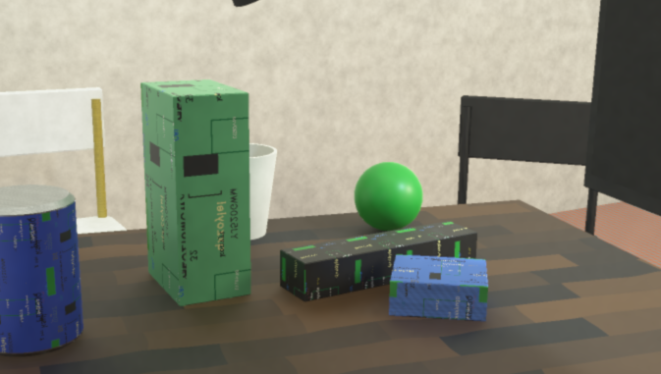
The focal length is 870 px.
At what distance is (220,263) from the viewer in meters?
0.729

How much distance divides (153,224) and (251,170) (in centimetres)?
14.0

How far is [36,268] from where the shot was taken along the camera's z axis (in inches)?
24.06

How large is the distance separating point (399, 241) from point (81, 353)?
0.295 m

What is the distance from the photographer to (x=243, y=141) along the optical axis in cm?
71.4

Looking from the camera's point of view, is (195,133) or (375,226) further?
(375,226)

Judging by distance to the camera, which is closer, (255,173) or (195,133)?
(195,133)

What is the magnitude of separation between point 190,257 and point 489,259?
30.1cm

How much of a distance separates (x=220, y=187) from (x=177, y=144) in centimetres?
5.2

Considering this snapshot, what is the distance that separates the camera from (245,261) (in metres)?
0.739

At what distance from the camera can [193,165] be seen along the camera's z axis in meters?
0.700

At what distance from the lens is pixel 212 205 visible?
71.5 centimetres

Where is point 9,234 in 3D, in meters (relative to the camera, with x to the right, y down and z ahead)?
(-0.218, 0.032, 0.600)

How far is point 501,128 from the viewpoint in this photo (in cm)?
254.6

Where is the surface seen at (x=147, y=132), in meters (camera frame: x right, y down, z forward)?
(-0.156, -0.047, 0.753)

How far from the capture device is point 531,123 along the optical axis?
2.519 meters

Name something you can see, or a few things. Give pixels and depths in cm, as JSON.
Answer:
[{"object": "can", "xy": [25, 269], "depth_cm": 60.8}, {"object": "ball", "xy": [388, 196], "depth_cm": 89.8}, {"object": "box", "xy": [197, 188], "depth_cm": 70.6}]
